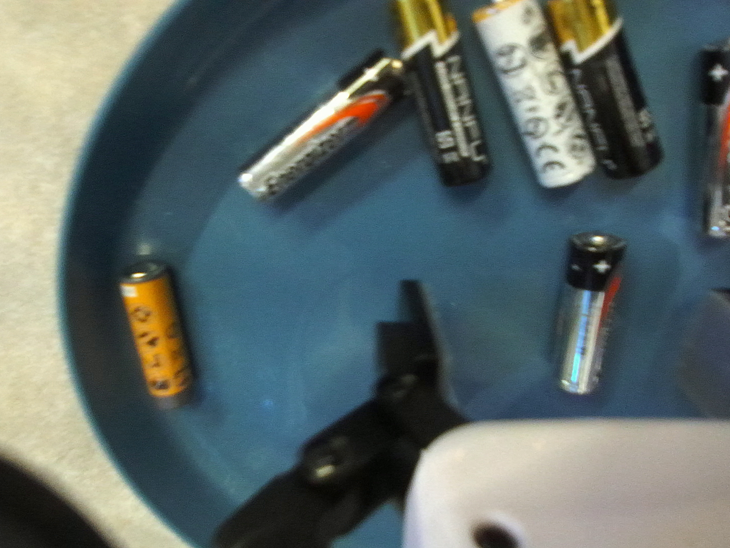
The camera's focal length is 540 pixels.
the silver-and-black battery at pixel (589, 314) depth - 16 cm
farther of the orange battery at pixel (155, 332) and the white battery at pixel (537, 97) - The orange battery
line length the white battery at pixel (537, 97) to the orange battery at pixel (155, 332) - 12 cm
